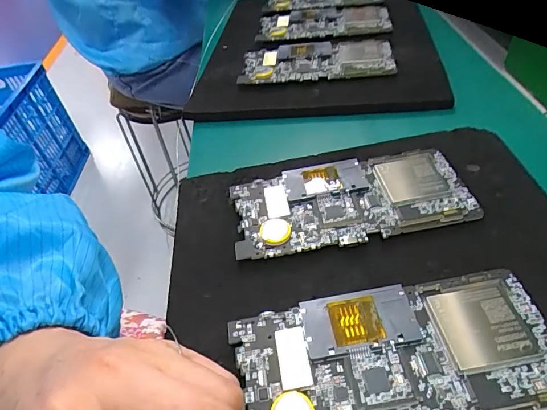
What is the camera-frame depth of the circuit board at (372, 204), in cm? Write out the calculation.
Opposite edges: (234, 243), (475, 198)
Actual size across the view ≈ 16.3 cm
Apparent size = √((475 - 234)² + (243 - 198)²) = 245 px
Focal length ≈ 400 px
Depth = focal length · actual size / apparent size = 400 · 16.3 / 245 = 26.6 cm
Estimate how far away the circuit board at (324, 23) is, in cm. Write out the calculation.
Opposite edges: (260, 27), (390, 19)
Actual size across the view ≈ 15.1 cm
Apparent size = √((390 - 260)² + (27 - 19)²) = 130 px
Depth = focal length · actual size / apparent size = 400 · 15.1 / 130 = 46.5 cm
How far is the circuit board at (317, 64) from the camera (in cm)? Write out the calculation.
Opposite edges: (244, 66), (393, 56)
Actual size across the view ≈ 15.2 cm
Apparent size = √((393 - 244)² + (66 - 56)²) = 149 px
Depth = focal length · actual size / apparent size = 400 · 15.2 / 149 = 40.8 cm
